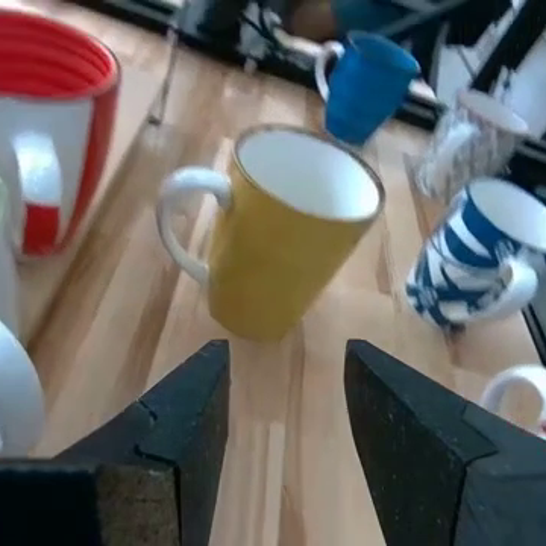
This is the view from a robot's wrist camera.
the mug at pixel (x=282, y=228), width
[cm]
Around 10.3 cm.
